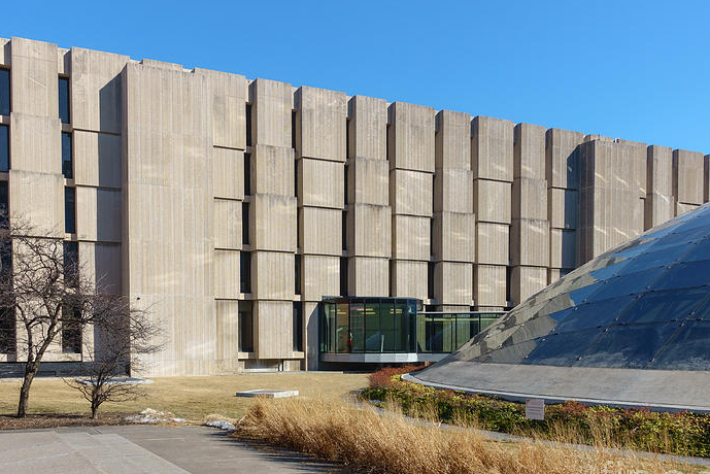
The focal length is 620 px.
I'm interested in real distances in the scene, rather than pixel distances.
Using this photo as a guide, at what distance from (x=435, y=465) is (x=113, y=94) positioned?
3811 centimetres

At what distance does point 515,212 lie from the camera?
54219mm

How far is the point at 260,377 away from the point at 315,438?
87.4 ft

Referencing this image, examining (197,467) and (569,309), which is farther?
(569,309)

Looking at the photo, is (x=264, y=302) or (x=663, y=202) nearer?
(x=264, y=302)

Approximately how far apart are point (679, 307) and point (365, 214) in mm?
31485

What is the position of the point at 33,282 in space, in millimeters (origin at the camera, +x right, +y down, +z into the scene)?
(-10483, 1492, 19799)

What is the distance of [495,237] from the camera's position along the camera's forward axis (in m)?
52.7

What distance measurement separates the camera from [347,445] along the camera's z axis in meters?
10.0

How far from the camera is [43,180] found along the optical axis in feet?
122

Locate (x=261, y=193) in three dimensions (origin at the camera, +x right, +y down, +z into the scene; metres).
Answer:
(-6.59, -3.06, 43.52)

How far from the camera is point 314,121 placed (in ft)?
150

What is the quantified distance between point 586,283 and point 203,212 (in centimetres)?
2688

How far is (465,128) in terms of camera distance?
51268mm

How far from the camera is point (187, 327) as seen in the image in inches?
1554

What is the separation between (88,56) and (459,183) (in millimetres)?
28692

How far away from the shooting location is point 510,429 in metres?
13.9

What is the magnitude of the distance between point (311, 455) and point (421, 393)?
24.7 ft

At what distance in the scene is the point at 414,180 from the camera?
49.5 metres

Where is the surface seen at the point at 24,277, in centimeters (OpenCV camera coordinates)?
(-1095, 134, 2009)

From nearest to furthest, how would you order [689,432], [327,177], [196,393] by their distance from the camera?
[689,432]
[196,393]
[327,177]

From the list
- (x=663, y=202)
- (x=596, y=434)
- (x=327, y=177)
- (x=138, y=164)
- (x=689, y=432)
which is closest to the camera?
(x=596, y=434)

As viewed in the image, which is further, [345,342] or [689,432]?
[345,342]
